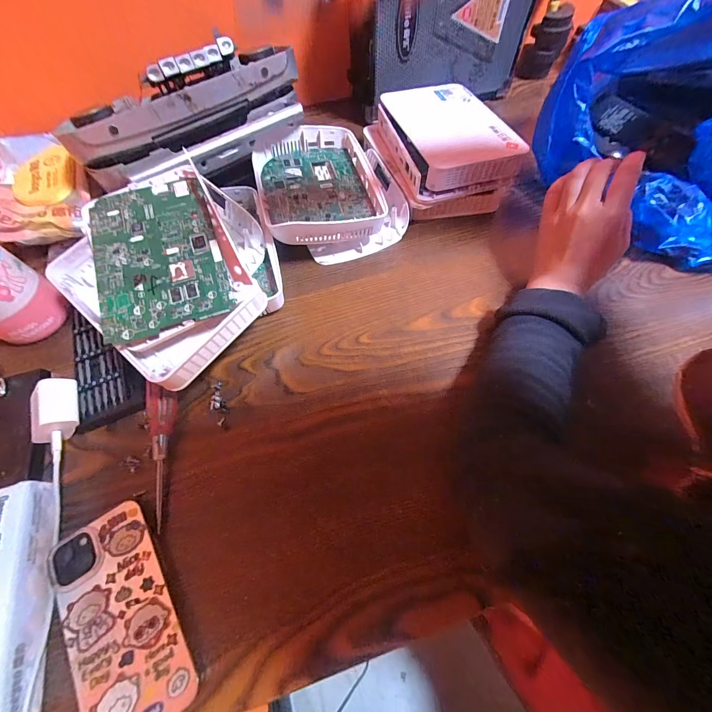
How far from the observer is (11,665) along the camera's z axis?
0.651ft

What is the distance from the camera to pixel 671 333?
0.316 m

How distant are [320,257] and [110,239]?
203 millimetres

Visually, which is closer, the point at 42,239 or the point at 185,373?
the point at 185,373

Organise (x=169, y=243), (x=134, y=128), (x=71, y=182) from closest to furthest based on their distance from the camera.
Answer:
(x=169, y=243) → (x=134, y=128) → (x=71, y=182)

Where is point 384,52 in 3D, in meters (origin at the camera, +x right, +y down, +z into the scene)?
(0.036, -0.380, 0.391)

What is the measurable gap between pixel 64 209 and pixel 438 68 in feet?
1.675

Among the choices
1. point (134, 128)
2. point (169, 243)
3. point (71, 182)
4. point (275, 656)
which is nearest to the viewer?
point (275, 656)

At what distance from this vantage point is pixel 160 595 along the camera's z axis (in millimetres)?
230

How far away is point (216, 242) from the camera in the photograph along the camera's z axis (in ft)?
0.949

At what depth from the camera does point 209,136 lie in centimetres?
37.3

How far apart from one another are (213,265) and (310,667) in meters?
0.320

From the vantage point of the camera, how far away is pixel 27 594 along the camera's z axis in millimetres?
217

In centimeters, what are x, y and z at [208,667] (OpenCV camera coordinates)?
(-10.2, 21.6, 21.6)

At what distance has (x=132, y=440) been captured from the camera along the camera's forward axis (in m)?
0.288

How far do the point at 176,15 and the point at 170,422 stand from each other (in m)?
0.518

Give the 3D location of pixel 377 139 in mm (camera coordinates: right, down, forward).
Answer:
(29, -285, 409)

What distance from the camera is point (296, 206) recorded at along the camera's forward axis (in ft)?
1.184

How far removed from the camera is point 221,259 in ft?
0.927

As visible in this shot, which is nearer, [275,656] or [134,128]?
[275,656]

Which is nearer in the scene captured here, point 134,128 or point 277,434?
point 277,434

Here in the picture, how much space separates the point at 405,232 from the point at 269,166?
7.52 inches

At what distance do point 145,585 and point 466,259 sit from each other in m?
0.428
